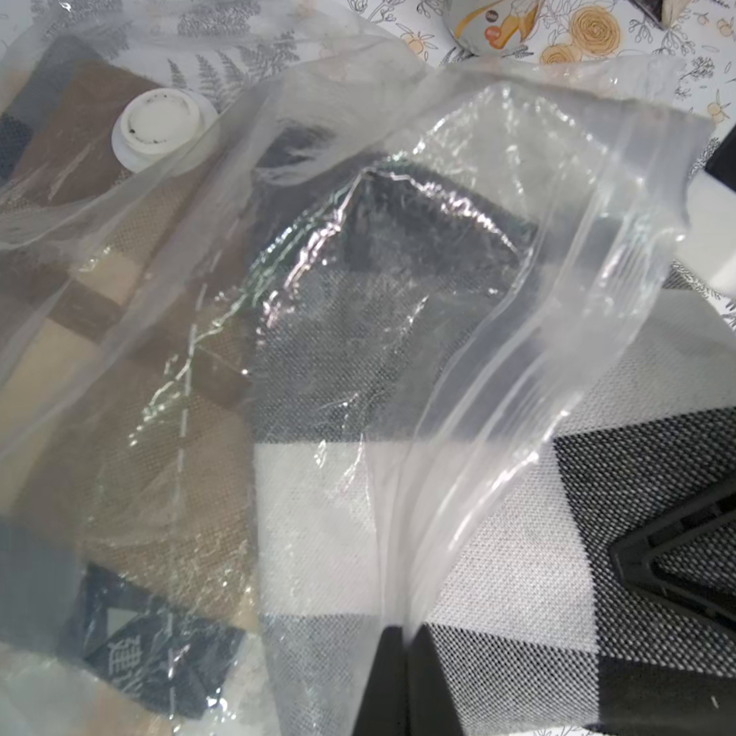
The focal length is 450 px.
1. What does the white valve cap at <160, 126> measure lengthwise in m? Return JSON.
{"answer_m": 0.066}
